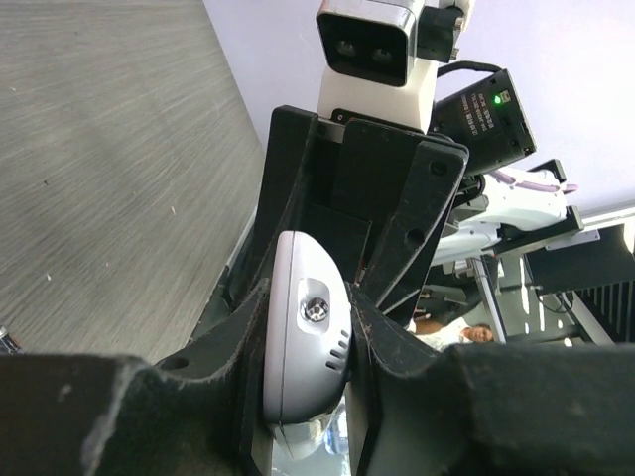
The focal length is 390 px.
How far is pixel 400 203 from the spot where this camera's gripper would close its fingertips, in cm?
6.0

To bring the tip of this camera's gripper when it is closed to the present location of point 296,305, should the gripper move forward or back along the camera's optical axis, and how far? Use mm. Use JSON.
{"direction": "back", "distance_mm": 68}

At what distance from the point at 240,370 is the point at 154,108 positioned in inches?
15.41

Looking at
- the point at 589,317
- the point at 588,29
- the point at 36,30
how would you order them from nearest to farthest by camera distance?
the point at 36,30 < the point at 588,29 < the point at 589,317

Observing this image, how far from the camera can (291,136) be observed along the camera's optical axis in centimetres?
19.0

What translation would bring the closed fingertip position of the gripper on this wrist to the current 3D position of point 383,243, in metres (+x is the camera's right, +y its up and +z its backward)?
(0.033, 0.017, -0.028)

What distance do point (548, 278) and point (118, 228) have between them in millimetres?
956

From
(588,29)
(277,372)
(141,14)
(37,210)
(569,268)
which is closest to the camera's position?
(277,372)

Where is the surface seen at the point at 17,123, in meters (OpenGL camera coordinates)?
(-0.188, 0.073, -0.241)

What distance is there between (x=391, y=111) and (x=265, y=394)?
15.7 centimetres

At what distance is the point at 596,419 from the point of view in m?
0.030

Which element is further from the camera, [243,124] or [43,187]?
[243,124]

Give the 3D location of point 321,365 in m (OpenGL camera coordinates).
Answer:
(0.001, -0.025, -0.078)

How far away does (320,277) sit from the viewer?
88 millimetres

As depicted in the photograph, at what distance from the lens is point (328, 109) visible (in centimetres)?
20.4

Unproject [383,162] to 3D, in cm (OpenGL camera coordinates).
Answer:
(3.2, 3.8, -19.1)

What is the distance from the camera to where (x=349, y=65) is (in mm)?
185

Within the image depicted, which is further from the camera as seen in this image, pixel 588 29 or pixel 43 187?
pixel 588 29

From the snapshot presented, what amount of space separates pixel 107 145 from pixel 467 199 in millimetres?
301

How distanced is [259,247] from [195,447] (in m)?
0.136

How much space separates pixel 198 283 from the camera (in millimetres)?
397

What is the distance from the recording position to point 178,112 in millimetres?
441

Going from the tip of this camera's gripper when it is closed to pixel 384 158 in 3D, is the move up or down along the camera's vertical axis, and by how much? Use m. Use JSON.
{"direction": "up", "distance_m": 0.058}

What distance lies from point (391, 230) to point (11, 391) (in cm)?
15.8

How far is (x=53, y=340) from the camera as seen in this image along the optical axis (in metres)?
0.229

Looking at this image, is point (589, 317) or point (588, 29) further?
point (589, 317)

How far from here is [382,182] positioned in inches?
7.65
